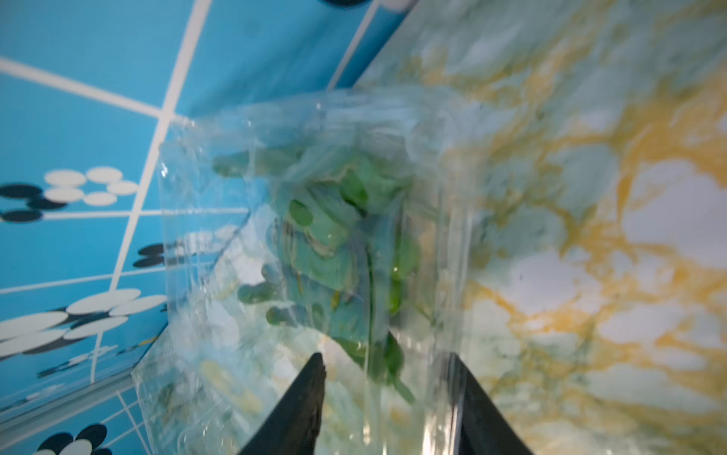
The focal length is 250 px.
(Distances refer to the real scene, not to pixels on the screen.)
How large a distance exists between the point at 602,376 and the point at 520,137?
0.297 ft

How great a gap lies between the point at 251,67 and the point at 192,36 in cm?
2.7

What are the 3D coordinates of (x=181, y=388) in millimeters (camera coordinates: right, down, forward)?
(-277, 220, 363)

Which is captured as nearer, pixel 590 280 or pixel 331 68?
pixel 590 280

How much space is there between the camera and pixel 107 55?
102mm

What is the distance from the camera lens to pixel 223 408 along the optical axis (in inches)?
10.87

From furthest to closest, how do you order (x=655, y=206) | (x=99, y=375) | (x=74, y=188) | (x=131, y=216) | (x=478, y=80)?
(x=99, y=375) → (x=131, y=216) → (x=74, y=188) → (x=478, y=80) → (x=655, y=206)

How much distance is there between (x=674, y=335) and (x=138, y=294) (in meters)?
0.439

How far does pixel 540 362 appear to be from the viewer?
0.347 feet

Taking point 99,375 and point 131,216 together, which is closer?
point 131,216

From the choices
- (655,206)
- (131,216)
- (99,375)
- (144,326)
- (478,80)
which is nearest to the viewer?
(655,206)

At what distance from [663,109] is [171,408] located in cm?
61.2

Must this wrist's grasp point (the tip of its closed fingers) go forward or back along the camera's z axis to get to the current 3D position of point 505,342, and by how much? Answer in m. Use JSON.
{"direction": "forward", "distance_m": 0.018}

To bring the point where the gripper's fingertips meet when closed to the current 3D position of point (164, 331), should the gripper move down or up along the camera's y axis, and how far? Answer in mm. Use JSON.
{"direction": "down", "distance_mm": 104}

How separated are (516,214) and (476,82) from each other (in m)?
0.055

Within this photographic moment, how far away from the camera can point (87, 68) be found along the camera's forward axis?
0.103 m

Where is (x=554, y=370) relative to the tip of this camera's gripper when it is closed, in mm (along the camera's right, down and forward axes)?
(72, 5, 9)

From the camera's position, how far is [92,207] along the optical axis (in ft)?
0.536

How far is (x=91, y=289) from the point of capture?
24.3 cm

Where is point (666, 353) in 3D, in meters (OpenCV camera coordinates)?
(0.099, 0.041, 0.086)

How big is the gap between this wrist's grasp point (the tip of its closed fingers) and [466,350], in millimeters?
51

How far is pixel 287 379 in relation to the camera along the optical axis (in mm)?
200

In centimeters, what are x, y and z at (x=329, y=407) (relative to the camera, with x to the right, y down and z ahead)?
(-3.1, 11.9, 17.6)

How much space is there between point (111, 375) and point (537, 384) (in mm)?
852

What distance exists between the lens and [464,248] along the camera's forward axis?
11.5cm

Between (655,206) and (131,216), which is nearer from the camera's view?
(655,206)

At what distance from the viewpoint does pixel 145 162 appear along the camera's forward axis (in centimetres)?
15.3
